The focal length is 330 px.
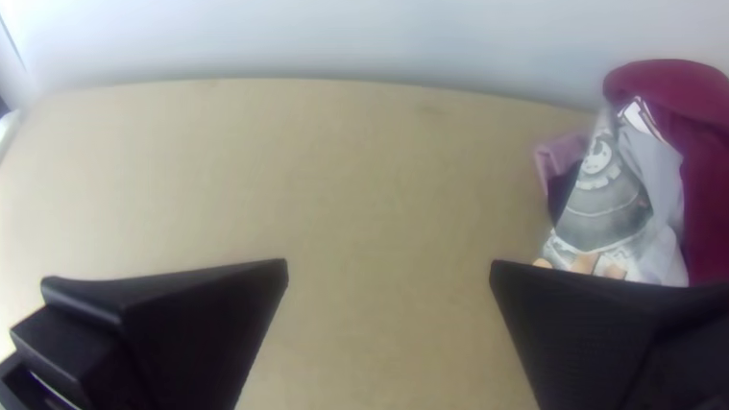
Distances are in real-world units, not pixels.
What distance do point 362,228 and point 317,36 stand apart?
1.060 feet

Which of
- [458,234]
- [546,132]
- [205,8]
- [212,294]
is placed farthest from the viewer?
[205,8]

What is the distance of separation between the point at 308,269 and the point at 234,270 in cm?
19.7

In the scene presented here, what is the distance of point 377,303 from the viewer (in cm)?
25.9

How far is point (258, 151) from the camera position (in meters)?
0.342

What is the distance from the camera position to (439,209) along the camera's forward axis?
29.8 cm

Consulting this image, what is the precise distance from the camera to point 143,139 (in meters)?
0.363

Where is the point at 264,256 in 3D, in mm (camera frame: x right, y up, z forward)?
(-89, -46, 282)

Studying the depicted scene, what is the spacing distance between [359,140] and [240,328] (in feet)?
0.929

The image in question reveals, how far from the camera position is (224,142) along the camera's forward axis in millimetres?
351

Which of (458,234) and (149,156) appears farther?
(149,156)

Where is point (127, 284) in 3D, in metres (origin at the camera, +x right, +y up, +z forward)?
(-0.049, -0.017, 0.054)

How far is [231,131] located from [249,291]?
1.049 feet

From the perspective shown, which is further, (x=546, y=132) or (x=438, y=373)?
(x=546, y=132)

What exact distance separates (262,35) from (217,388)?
513 mm

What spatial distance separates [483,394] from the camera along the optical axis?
0.215 metres

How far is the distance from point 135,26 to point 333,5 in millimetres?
403

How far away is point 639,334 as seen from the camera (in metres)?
0.039

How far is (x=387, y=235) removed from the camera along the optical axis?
28.8cm

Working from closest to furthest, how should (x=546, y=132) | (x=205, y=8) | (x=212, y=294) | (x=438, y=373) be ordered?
1. (x=212, y=294)
2. (x=438, y=373)
3. (x=546, y=132)
4. (x=205, y=8)

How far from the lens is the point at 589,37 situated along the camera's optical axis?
0.360m

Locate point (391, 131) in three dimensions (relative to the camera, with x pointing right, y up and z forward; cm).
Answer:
(2.9, 8.0, 34.9)

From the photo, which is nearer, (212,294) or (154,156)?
(212,294)
